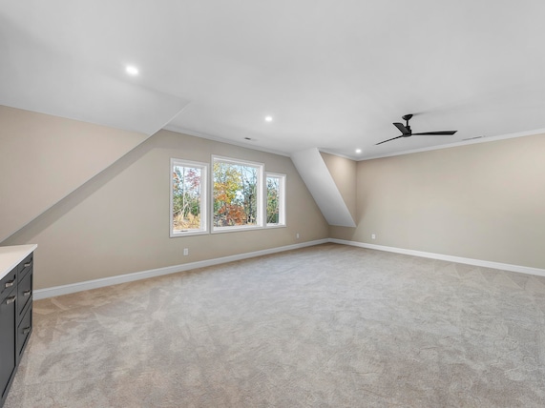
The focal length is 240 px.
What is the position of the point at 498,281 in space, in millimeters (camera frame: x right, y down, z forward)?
(3720, 1287, 4232)

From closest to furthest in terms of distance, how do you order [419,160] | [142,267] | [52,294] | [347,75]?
[347,75] < [52,294] < [142,267] < [419,160]

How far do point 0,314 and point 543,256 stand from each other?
7197mm

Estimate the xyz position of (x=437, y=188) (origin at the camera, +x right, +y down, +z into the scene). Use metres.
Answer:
(3.79, -0.36, 5.84)

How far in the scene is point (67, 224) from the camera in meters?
3.15

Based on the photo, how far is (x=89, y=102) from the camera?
273 cm

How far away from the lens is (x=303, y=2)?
5.32ft

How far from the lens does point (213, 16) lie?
1.71m

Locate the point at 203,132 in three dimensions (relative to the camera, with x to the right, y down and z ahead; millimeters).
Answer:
(-1296, -1344, 4465)

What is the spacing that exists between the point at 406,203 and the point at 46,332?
7.00m

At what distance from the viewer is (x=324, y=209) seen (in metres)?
7.38

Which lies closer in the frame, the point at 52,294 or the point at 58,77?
the point at 58,77

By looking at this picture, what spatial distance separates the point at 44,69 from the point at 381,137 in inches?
203

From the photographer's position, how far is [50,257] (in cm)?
303

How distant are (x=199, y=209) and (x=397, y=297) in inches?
141

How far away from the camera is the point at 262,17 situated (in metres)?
1.74

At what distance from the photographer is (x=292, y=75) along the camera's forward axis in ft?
8.36

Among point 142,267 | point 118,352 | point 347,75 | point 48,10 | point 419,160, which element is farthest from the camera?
point 419,160

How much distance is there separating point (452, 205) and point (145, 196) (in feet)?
20.7

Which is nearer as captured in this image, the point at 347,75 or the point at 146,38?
the point at 146,38

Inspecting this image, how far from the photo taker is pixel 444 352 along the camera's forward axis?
2.20 metres

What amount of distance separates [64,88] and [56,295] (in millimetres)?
2599

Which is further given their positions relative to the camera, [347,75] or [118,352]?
[347,75]
